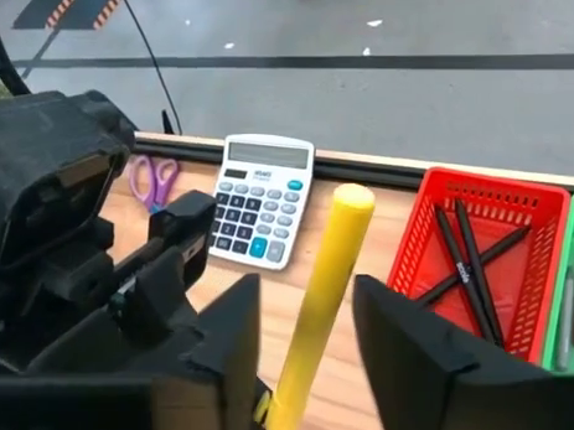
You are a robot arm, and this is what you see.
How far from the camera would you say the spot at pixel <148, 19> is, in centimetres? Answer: 239.0cm
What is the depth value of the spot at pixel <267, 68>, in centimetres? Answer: 185.8cm
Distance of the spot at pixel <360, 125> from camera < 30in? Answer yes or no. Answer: no
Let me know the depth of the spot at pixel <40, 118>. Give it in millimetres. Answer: 129mm
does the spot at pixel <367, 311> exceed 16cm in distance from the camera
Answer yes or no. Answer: no
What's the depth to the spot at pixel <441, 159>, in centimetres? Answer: 138.1cm
